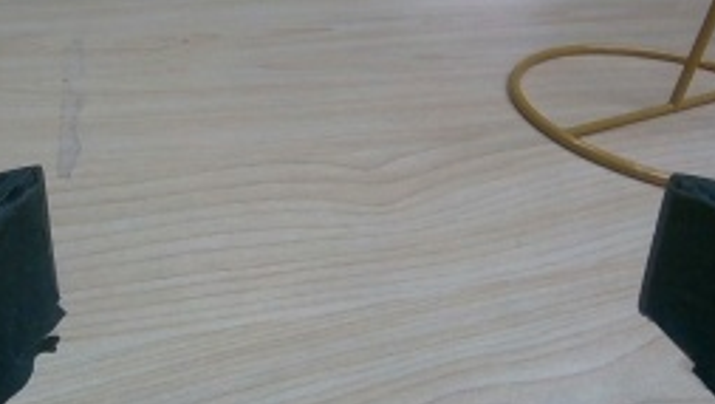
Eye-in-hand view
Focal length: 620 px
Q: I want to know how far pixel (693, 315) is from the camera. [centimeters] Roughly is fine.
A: 9 cm
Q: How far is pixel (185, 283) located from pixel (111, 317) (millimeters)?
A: 25 mm
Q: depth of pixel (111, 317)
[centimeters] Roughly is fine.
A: 18 cm
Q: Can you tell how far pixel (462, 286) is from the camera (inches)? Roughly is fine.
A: 8 in
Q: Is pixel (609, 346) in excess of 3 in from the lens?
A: yes
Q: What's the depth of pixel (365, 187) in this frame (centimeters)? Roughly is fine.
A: 24 cm
